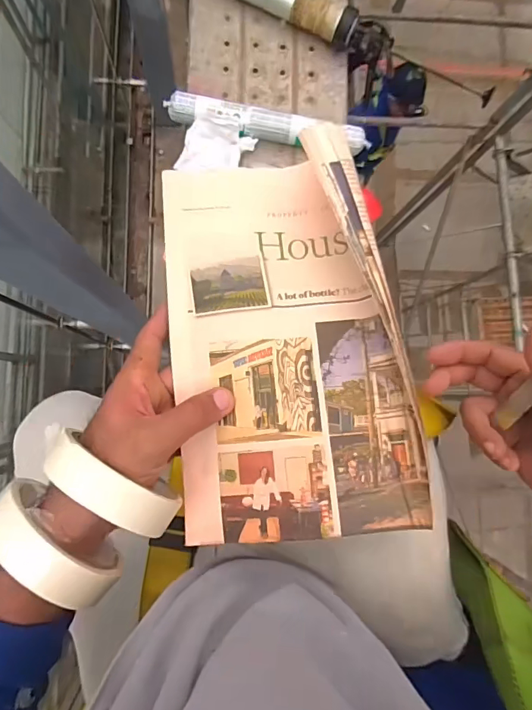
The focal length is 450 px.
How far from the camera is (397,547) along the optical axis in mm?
328

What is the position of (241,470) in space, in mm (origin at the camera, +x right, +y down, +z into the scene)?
(-17, 79, 311)

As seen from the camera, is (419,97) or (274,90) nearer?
(274,90)

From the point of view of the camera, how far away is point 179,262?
0.337 m

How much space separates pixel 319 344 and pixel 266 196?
130 mm

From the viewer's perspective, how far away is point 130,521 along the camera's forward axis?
0.262 m

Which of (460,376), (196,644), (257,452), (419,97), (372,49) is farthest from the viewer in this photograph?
(419,97)

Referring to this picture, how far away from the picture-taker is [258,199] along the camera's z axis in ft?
1.188

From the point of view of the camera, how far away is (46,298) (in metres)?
1.471

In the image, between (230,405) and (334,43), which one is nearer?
(230,405)

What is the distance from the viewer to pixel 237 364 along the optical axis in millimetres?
320

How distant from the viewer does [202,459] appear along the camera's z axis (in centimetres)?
31.7

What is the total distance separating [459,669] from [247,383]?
0.307 meters

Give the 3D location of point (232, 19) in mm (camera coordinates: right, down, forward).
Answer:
(-62, -617, 830)

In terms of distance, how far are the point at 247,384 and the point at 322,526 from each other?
108 millimetres

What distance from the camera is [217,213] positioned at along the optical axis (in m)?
0.354

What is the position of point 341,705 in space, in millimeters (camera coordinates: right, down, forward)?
(31, 143, 184)

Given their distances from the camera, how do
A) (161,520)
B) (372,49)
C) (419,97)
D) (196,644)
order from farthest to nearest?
(419,97) → (372,49) → (161,520) → (196,644)

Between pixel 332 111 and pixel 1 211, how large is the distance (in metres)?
0.606

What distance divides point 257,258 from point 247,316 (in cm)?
4.8

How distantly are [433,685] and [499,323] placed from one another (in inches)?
92.32

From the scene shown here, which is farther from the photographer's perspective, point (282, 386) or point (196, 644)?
point (282, 386)

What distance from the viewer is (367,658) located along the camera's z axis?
0.230 m
